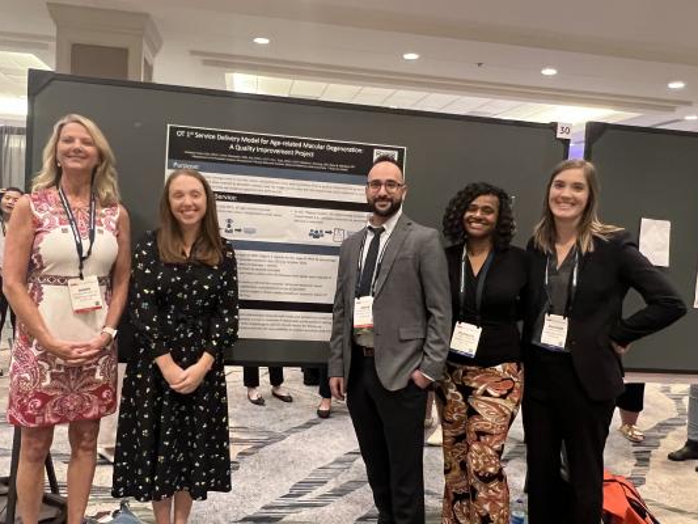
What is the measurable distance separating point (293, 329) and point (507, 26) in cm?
414

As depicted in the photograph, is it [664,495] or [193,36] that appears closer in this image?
[664,495]

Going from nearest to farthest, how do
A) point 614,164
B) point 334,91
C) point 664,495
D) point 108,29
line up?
point 614,164 → point 664,495 → point 108,29 → point 334,91

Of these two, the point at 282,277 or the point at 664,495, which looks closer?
the point at 282,277

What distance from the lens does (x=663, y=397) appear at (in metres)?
4.91

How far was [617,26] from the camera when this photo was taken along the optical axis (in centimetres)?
496

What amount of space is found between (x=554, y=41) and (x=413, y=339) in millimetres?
4621

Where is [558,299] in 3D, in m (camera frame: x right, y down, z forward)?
(0.71, 0.13, 1.89)

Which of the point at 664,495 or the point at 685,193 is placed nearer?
the point at 685,193

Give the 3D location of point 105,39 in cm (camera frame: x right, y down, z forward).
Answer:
(-217, -198, 497)

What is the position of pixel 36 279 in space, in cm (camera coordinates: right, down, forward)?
(-104, 6, 185)

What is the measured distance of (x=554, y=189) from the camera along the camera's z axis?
1.90 metres

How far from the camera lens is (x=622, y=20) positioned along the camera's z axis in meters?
4.78

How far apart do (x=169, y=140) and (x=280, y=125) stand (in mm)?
430

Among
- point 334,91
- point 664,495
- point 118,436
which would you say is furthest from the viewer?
point 334,91

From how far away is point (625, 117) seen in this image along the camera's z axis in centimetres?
932

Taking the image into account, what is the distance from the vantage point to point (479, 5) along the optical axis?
460cm

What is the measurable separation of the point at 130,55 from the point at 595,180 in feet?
14.8

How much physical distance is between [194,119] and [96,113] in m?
0.36

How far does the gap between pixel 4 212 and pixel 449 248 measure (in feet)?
12.9

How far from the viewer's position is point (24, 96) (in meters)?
8.69

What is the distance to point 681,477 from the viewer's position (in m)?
3.21

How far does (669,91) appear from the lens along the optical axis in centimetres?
712
